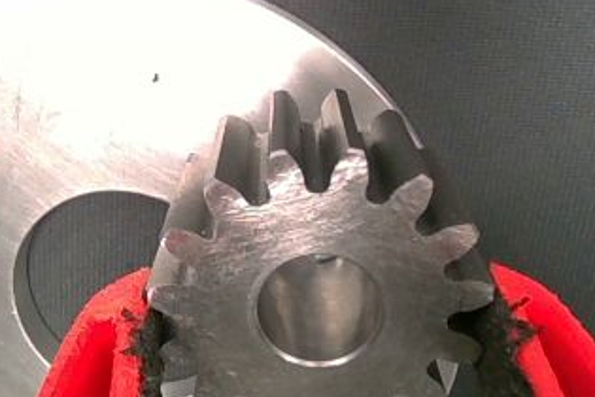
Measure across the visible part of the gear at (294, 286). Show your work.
Actual size ≈ 4.0 cm
Endpoints: (170, 368), (446, 187)
Size in pixels = √((446 - 170)² + (368 - 187)²) = 330 px
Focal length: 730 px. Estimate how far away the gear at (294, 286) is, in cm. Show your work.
Depth = focal length · actual size / size in pixels = 730 · 4.0 / 330 = 8.8 cm
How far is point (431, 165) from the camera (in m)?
0.091
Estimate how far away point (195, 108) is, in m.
0.134
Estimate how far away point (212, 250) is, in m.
0.082
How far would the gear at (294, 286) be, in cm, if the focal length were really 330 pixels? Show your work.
Depth = focal length · actual size / size in pixels = 330 · 4.0 / 330 = 4.0 cm
